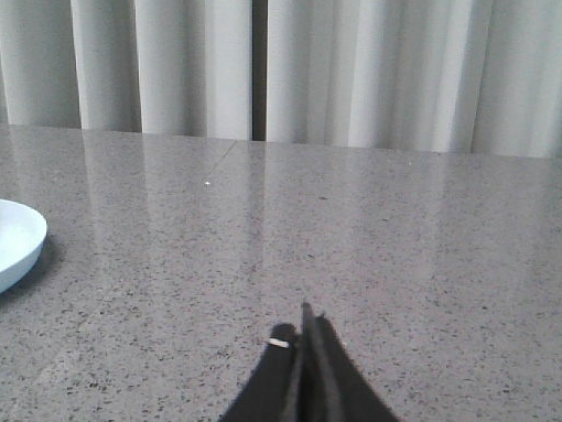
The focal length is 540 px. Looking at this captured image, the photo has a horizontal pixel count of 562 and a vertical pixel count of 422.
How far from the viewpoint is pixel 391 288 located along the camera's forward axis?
36.0 centimetres

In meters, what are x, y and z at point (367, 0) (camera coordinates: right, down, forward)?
(0.105, -0.255, 0.661)

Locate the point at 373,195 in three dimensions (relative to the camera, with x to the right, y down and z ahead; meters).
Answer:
(0.091, -0.015, 0.536)

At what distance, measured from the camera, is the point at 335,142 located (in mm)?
745

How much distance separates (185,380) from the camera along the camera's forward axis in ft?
0.875

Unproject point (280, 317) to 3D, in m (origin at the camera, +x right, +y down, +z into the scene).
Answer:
(0.000, 0.063, 0.321)

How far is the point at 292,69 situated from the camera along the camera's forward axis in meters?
0.717

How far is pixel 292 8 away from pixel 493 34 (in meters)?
0.254

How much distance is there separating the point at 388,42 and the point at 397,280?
1.334 feet

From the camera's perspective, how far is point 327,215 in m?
0.483

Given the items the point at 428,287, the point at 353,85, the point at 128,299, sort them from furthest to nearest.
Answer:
the point at 353,85 > the point at 428,287 > the point at 128,299

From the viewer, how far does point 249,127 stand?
749 mm

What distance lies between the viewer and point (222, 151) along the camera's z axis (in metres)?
0.673

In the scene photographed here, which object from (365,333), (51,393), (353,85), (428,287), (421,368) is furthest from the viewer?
(353,85)

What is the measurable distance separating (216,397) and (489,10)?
59.8cm

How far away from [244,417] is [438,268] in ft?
1.098

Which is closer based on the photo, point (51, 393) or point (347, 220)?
point (51, 393)

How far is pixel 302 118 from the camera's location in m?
0.749

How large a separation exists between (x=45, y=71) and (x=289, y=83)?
0.339m

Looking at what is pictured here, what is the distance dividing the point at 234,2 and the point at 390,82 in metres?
0.223

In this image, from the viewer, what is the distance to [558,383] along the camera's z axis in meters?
0.272

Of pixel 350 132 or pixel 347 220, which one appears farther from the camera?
pixel 350 132
